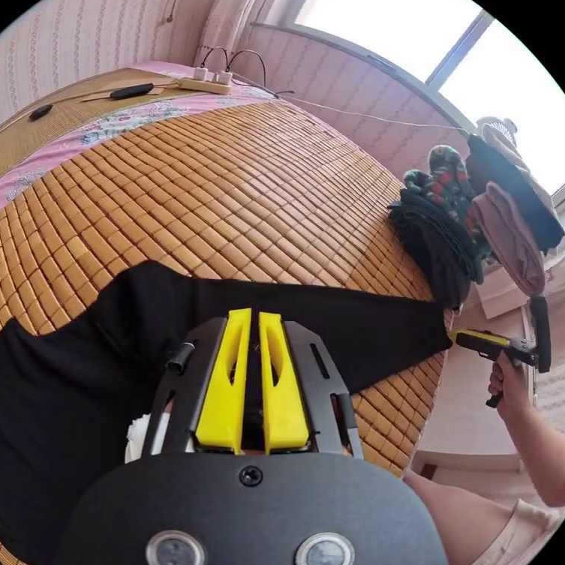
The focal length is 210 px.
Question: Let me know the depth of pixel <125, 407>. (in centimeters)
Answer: It's 14.0 centimeters away.

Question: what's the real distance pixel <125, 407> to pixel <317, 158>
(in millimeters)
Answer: Approximately 617 millimeters.

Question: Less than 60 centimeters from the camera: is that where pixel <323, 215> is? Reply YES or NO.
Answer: YES

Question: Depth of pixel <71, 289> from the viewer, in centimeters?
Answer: Looks like 16.8 centimeters.

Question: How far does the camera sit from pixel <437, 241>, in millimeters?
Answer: It's 400 millimeters away.

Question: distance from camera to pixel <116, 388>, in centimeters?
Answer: The depth is 14.4 centimeters.

